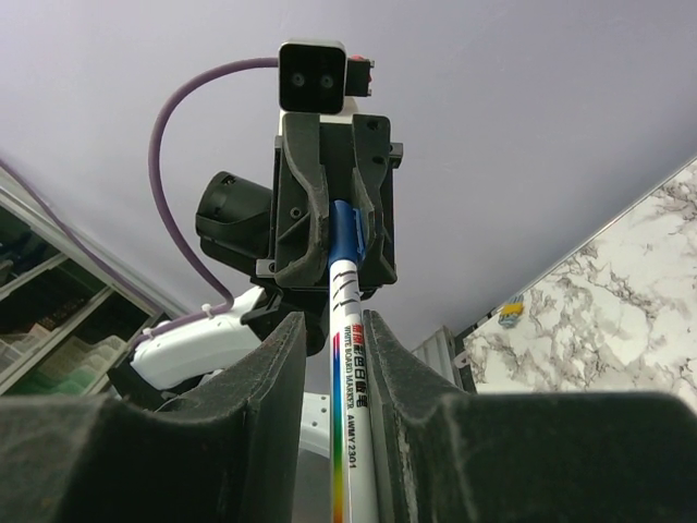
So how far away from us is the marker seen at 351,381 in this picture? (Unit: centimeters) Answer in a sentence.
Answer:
The marker seen at 351,381 lies at roughly 11.8 centimetres from the camera.
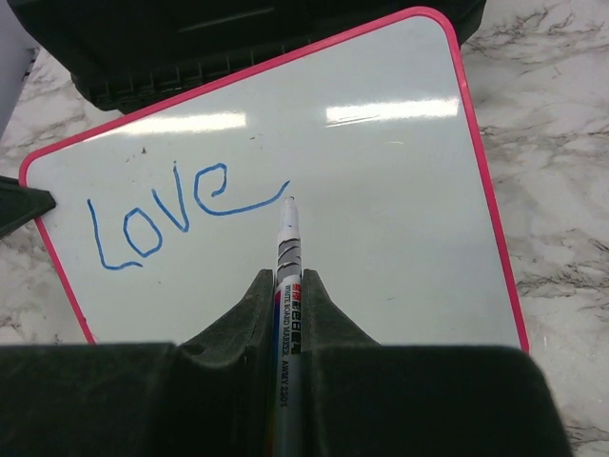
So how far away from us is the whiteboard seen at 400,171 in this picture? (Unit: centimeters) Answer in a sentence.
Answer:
The whiteboard seen at 400,171 lies at roughly 26.5 centimetres from the camera.
